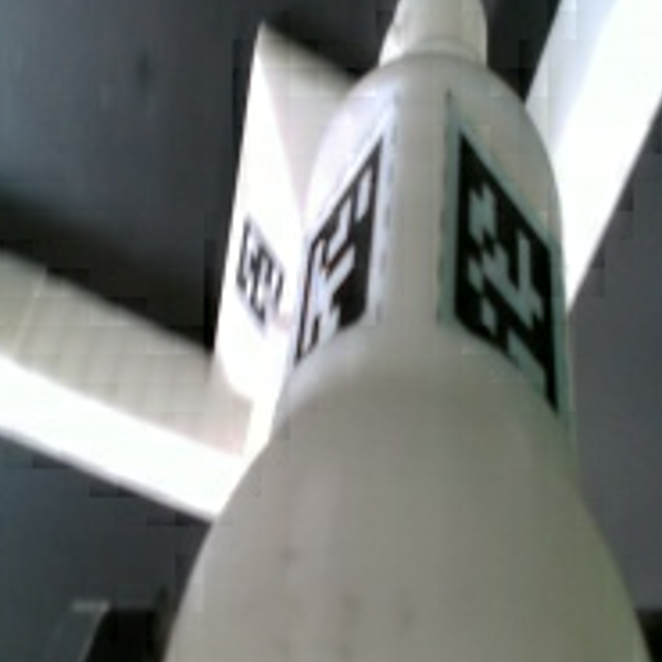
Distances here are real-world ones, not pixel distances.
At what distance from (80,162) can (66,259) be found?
0.03 meters

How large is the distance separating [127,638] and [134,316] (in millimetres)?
151

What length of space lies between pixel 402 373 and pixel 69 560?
0.878 feet

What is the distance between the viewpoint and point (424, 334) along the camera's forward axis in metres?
0.08

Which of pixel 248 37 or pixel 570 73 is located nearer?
pixel 570 73

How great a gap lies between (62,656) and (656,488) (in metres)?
0.25

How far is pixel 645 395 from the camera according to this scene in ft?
0.76

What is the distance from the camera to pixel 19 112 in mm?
202

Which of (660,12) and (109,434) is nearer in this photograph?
(660,12)

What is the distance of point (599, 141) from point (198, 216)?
0.448 feet

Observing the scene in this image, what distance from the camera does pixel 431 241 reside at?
8.3 centimetres

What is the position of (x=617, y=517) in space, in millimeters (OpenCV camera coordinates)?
(134, 49, 259)

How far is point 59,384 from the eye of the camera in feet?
0.68

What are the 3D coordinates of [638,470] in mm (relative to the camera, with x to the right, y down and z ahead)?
(137, 35, 248)

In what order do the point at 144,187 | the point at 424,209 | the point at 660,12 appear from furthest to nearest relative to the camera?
the point at 144,187 > the point at 660,12 > the point at 424,209

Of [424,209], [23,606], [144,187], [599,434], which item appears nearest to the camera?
[424,209]

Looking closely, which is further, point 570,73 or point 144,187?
point 144,187

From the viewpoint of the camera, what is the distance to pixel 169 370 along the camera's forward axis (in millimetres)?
221

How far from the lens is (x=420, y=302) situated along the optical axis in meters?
0.08

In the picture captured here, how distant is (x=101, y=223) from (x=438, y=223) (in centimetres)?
16.8

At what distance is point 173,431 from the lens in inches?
8.34

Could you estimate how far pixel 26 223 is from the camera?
0.719 ft

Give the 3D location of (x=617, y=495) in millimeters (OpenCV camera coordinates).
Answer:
(131, 42, 254)
